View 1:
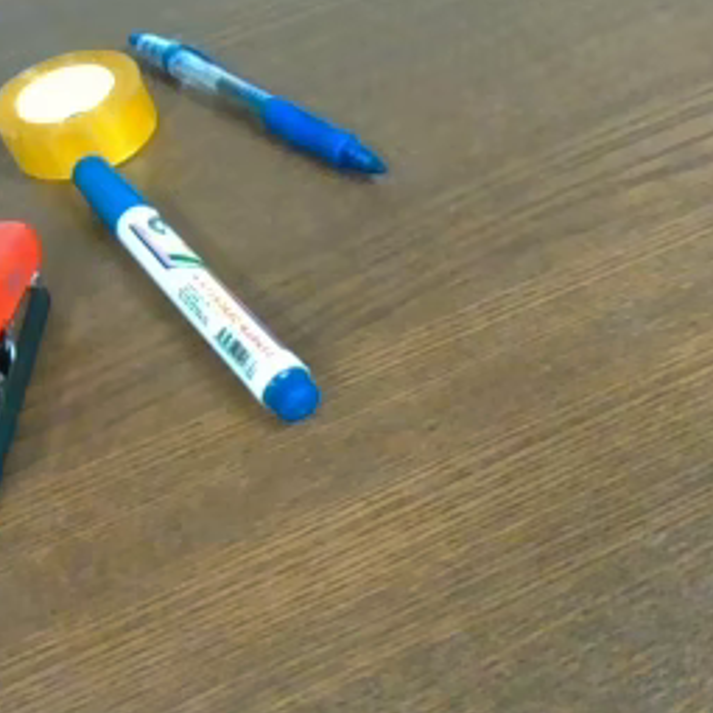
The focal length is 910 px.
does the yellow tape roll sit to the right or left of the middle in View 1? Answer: left
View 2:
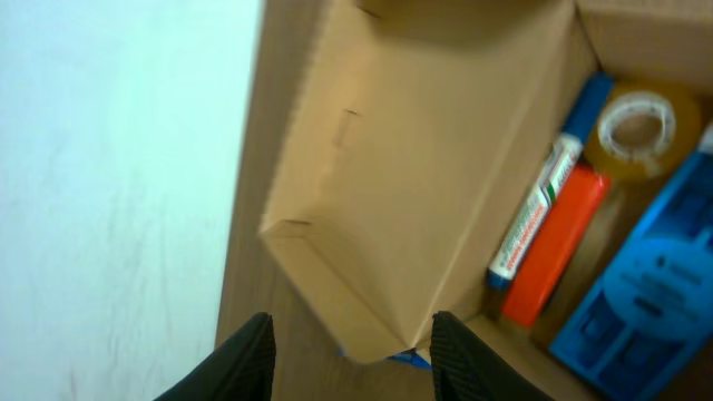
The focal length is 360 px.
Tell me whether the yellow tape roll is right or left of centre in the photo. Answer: right
